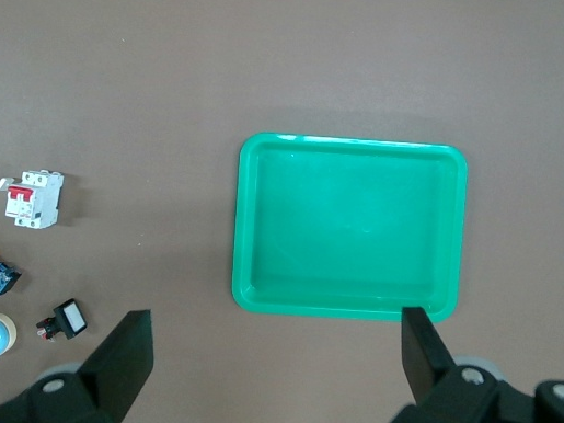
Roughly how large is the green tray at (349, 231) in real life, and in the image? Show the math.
Actual size ~ 33.2 cm
Edges: (235, 221), (462, 235)
Apparent size = sqrt((462 - 235)**2 + (235 - 221)**2) = 227 px
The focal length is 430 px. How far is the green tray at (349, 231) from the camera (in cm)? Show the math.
Depth = focal length * actual size / apparent size = 430 * 33.2 / 227 = 62.9 cm
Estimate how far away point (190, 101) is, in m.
0.637
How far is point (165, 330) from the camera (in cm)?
64.8
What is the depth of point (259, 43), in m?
0.635
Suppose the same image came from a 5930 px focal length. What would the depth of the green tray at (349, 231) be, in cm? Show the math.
Depth = focal length * actual size / apparent size = 5930 * 33.2 / 227 = 867.3 cm
